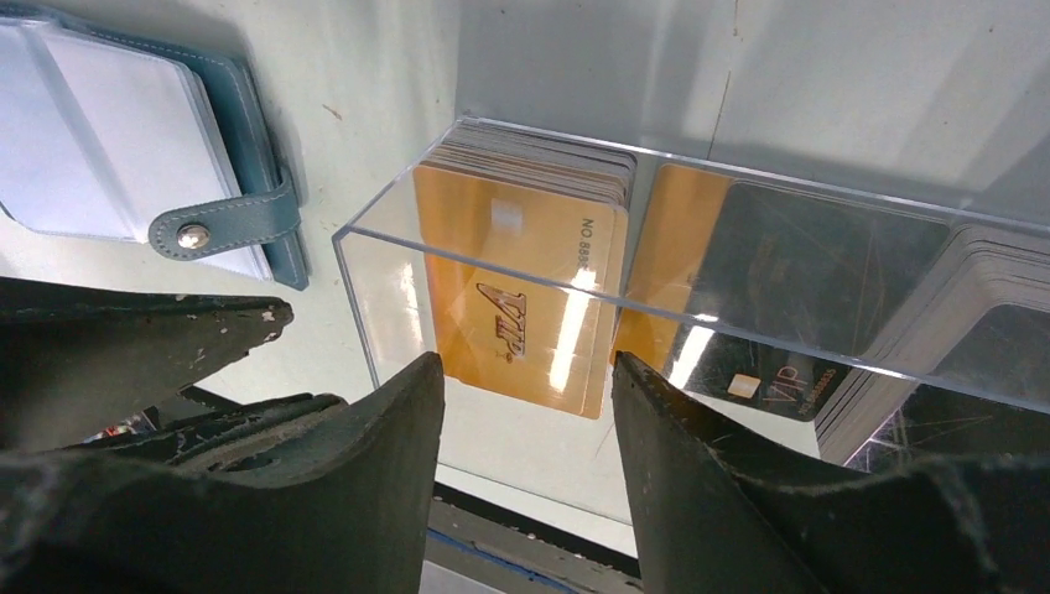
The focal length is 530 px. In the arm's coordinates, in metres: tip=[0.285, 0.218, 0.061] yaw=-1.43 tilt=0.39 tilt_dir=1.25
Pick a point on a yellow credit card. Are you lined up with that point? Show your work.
Yellow credit card: at (523, 331)
Where the gripper would land: (544, 326)
Offset right in the image ≈ -0.007 m
Offset up in the image ≈ -0.004 m
Image right, in the arm's axes = (cos(yaw), sin(yaw)) = (cos(-1.43), sin(-1.43)) = (0.140, -0.990)
Image up, in the arm's axes = (-sin(yaw), cos(yaw)) = (0.990, 0.140)
Move = offset right × image right + offset up × image up = -0.007 × (0.140, -0.990) + (-0.004) × (0.990, 0.140) = (-0.005, 0.006) m
Goal = tip + move = (0.285, 0.218) + (-0.005, 0.006) = (0.280, 0.224) m
Length of the move = √((-0.005)² + 0.006²) = 0.008 m
Lined up (within 0.02 m)? 0.008 < 0.02, so yes
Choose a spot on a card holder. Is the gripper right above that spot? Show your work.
Card holder: at (253, 219)
Where the gripper would land: (544, 326)
Offset right in the image ≈ -0.112 m
Offset up in the image ≈ 0.009 m
Image right, in the arm's axes = (cos(yaw), sin(yaw)) = (cos(-1.43), sin(-1.43)) = (0.140, -0.990)
Image up, in the arm's axes = (-sin(yaw), cos(yaw)) = (0.990, 0.140)
Move = offset right × image right + offset up × image up = -0.112 × (0.140, -0.990) + 0.009 × (0.990, 0.140) = (-0.007, 0.112) m
Goal = tip + move = (0.285, 0.218) + (-0.007, 0.112) = (0.278, 0.330) m
Length of the move = √((-0.007)² + 0.112²) = 0.112 m
Lined up (within 0.02 m)? 0.112 ≥ 0.02, so no
